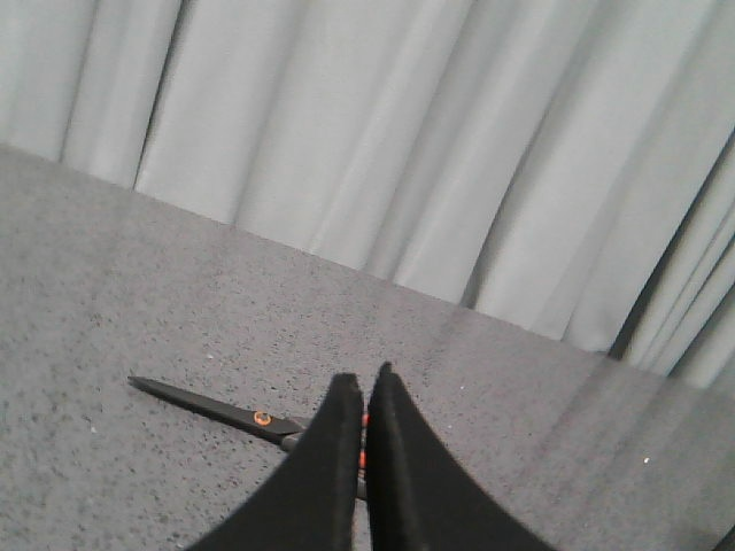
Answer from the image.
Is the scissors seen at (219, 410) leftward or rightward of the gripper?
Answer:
Confirmed: left.
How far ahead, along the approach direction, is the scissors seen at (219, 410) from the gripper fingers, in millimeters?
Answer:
Approx. 188 millimeters.
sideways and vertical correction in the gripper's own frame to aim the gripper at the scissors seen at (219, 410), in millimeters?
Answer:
Shift 86 millimeters to the left and 135 millimeters down.
